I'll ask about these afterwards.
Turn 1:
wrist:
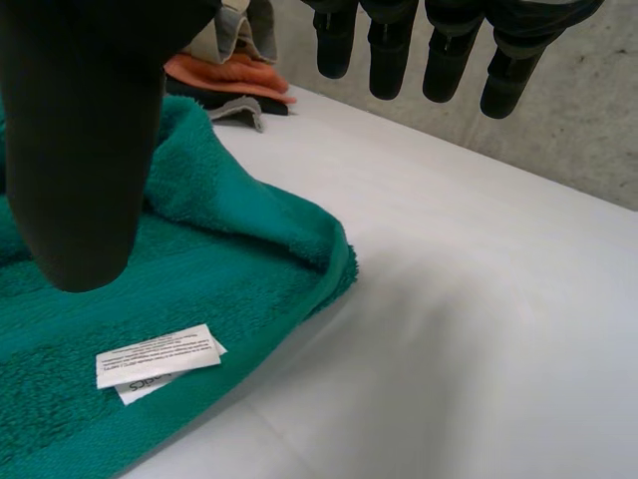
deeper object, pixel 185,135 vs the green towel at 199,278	Pixel 185,135
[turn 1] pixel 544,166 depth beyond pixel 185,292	0.34 m
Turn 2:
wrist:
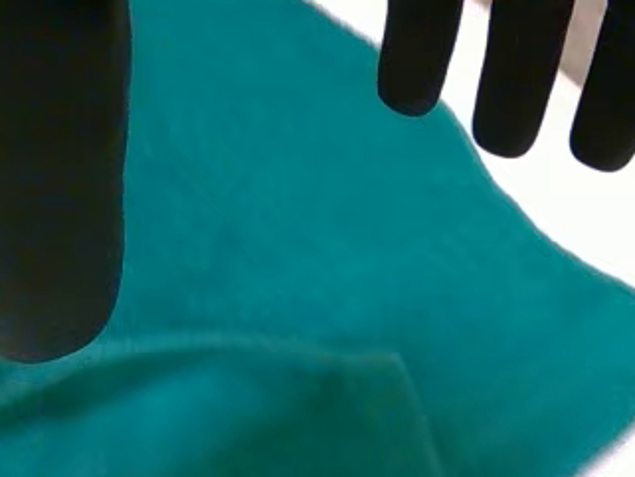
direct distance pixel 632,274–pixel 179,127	0.26 m
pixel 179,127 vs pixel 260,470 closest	Pixel 260,470
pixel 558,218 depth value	0.44 m
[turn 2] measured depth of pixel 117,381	0.24 m
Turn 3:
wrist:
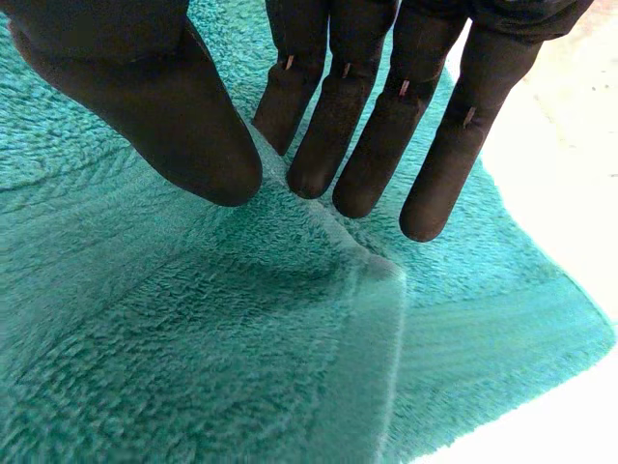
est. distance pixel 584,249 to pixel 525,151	0.11 m
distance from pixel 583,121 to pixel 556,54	0.09 m
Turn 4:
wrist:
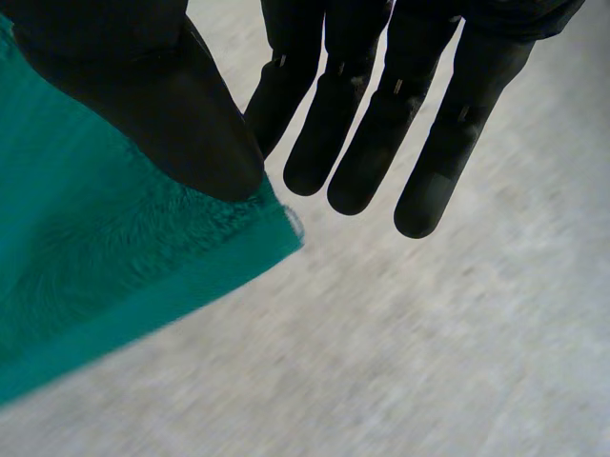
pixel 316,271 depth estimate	0.55 m
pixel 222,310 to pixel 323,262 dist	0.16 m
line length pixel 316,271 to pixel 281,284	0.06 m
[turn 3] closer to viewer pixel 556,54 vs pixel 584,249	Pixel 584,249
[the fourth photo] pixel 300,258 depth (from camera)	0.54 m
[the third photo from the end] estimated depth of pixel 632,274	0.43 m
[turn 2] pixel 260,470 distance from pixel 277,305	0.08 m
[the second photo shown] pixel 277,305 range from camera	0.30 m
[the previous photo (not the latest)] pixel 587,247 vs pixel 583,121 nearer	Pixel 587,247
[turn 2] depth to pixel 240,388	0.25 m
